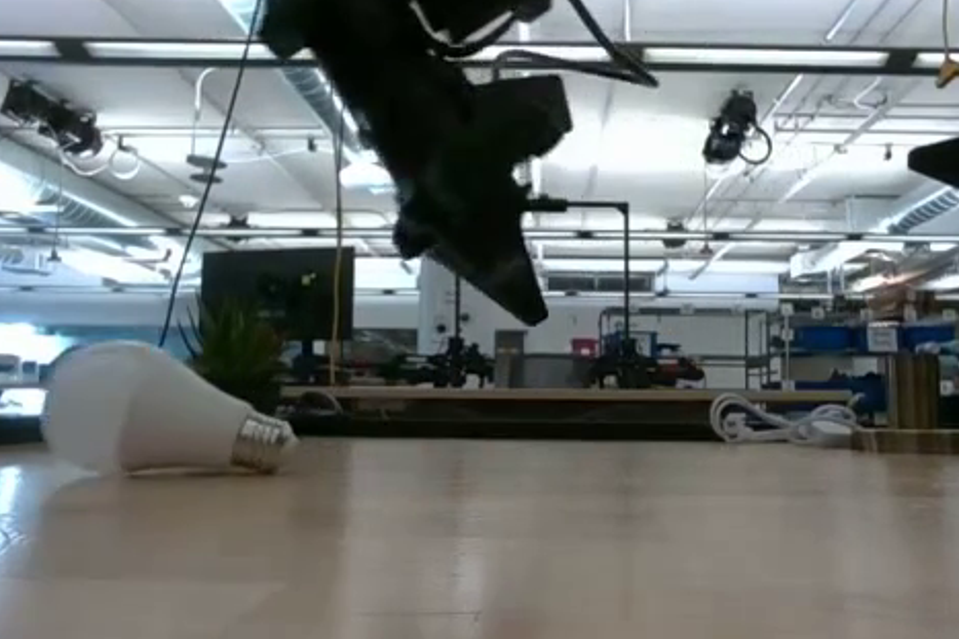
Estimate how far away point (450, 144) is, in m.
0.29
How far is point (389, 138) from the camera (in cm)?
35.5
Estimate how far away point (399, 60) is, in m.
0.35
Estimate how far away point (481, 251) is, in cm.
36.5
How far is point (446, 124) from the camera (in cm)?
35.3
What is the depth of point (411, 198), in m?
0.37
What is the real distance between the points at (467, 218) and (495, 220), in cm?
3.1
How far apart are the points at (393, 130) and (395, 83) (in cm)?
2.4
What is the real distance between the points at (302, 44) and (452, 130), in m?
0.15
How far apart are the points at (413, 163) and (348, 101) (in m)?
0.05
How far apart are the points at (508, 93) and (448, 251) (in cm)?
9.3
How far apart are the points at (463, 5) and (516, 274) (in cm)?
14.4
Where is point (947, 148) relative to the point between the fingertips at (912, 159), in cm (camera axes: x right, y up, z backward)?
1.4, 0.3, 1.3
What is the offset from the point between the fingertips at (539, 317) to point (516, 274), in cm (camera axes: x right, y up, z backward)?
-1.3, 2.4, 1.6
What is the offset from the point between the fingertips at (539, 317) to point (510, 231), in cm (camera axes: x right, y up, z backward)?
-1.6, 4.8, 2.0
